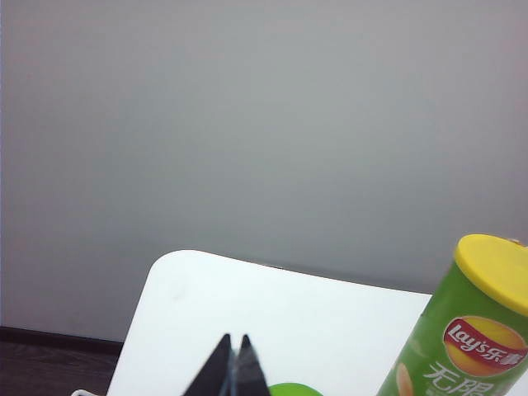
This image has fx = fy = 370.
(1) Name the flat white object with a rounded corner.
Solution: a tabletop
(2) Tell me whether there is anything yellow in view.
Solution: Yes, the lid on the green container is yellow.
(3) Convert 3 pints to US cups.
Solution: 6 cups
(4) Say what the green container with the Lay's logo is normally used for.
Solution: holding potato chips
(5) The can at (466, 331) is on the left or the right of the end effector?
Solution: right
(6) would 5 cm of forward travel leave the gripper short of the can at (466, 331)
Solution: Yes.
